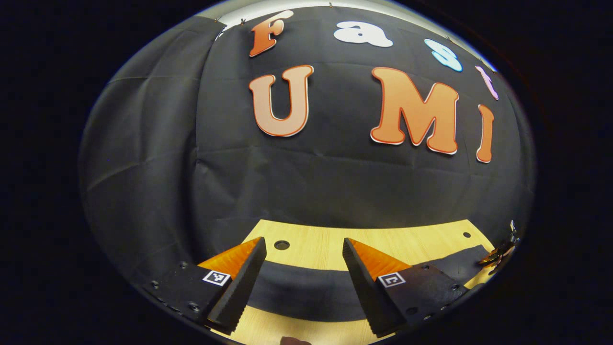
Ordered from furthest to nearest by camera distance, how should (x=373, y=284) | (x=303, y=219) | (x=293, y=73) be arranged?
(x=303, y=219)
(x=293, y=73)
(x=373, y=284)

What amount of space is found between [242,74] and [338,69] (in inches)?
15.82

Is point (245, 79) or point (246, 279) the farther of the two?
point (245, 79)

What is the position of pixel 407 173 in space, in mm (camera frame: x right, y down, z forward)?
(358, -9, 456)

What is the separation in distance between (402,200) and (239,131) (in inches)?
28.41

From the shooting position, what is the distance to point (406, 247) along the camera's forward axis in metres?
0.464

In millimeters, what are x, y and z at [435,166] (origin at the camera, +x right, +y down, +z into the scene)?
(449, -39, 394)

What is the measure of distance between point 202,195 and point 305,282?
2.135ft

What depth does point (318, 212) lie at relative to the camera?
23.84 inches

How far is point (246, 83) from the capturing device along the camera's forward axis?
1.637 ft

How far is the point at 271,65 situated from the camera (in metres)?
0.442

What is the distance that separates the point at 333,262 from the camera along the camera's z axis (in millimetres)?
434

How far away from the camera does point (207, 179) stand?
0.641m

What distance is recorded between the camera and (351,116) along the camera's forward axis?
464 mm

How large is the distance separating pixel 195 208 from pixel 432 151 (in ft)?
3.448

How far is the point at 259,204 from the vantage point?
0.647m

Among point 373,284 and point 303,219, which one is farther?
point 303,219
